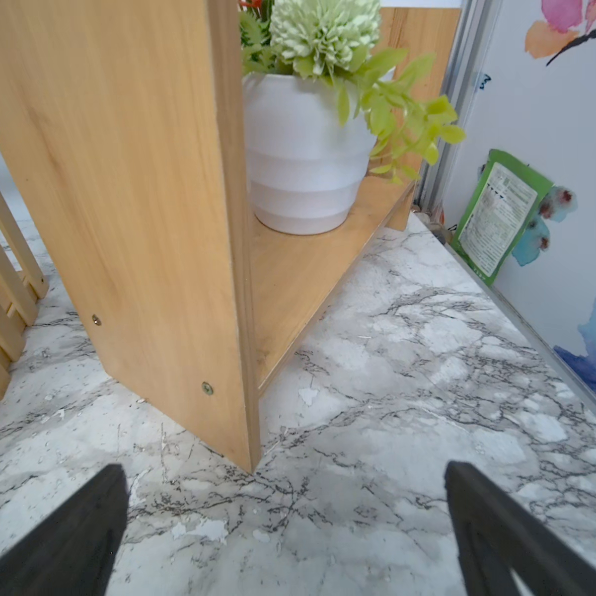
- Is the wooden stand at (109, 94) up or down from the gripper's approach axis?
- up
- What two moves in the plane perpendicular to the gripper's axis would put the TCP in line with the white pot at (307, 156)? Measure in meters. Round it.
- right 0.02 m; up 0.06 m
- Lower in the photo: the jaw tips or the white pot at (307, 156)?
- the jaw tips
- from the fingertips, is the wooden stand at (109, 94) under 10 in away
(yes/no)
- yes
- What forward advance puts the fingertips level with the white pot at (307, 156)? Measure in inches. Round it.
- 7 in
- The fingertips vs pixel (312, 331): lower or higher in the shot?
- lower
